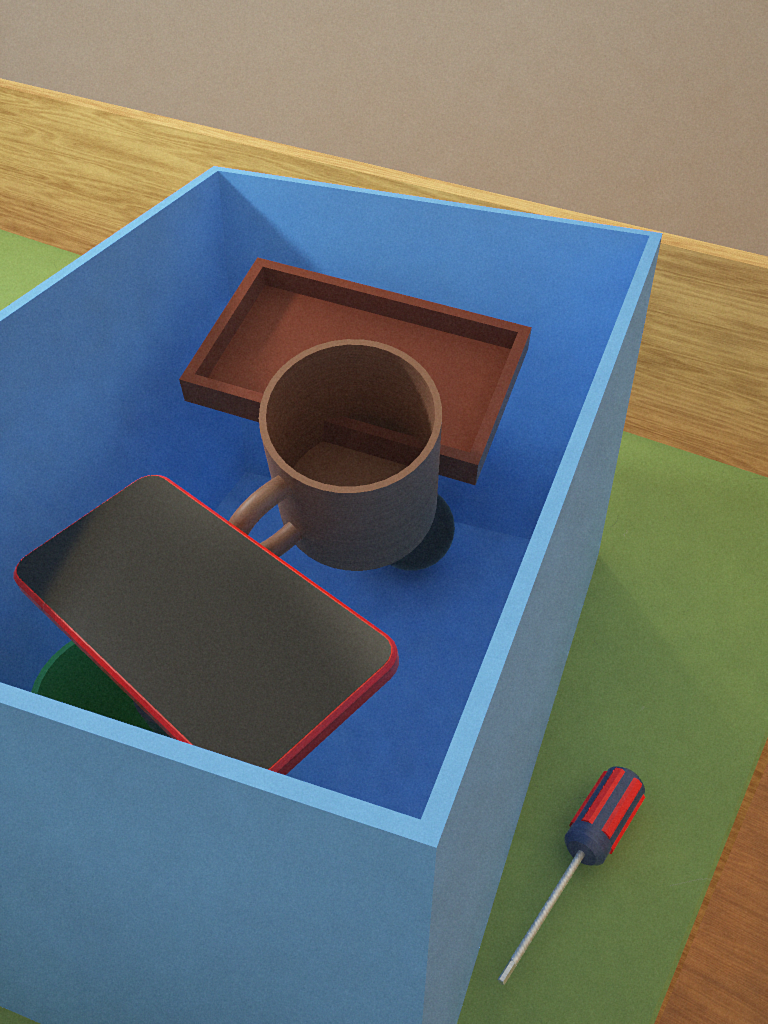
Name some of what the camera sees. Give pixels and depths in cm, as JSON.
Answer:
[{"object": "mug", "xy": [297, 437], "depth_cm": 46.8}, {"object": "screwdriver", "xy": [591, 837], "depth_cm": 45.3}]

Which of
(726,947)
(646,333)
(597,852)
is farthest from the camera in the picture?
(726,947)

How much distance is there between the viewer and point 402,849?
23.1 centimetres

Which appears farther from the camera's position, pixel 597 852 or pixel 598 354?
pixel 598 354

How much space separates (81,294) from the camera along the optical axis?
47.1 centimetres

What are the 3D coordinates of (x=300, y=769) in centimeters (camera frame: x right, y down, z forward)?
(-4.3, 13.3, 50.2)

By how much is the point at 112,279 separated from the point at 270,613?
0.23 meters

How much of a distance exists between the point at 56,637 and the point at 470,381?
257mm

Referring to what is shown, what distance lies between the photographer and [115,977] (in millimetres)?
345

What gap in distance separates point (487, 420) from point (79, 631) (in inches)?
8.51

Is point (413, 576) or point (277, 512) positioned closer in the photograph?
point (413, 576)

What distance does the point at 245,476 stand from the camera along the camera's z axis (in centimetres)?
69.8

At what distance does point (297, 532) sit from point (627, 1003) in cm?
24.7

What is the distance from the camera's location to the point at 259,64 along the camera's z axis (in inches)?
92.73

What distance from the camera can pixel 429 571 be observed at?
0.62 metres

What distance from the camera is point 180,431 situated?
596mm

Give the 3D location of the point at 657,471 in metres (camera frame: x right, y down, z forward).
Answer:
(0.200, -0.030, 0.715)

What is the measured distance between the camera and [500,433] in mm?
606
